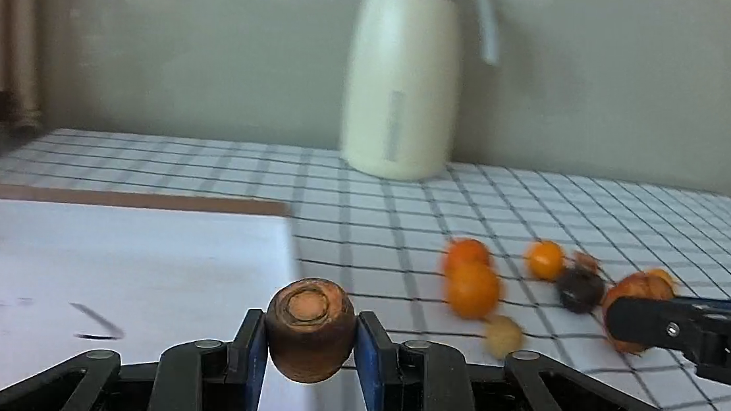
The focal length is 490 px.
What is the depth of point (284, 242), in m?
0.323
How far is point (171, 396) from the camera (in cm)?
7.9
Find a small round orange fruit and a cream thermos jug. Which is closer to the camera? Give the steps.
Small round orange fruit: at (475, 286), depth ≈ 30.0 cm
Cream thermos jug: at (405, 60), depth ≈ 51.6 cm
Comparison: 30.0 < 51.6
Closer: small round orange fruit
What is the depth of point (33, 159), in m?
0.530
